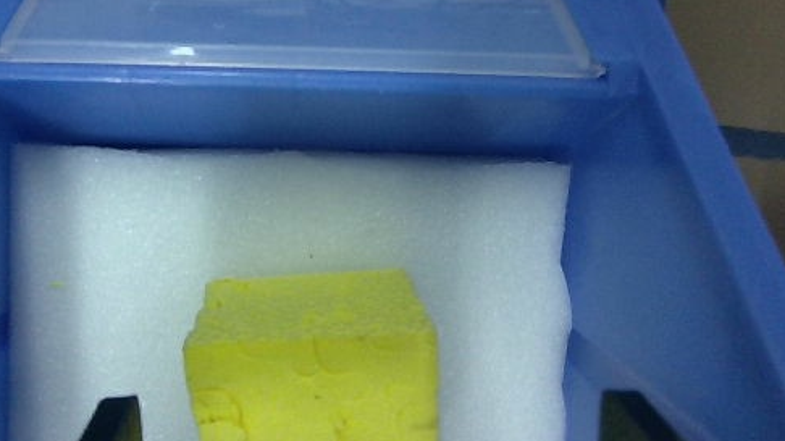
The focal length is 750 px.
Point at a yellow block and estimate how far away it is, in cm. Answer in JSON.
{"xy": [319, 401], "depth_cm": 16.8}
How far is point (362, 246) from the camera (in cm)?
22.7
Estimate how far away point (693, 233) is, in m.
0.17
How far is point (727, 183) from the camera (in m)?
0.17
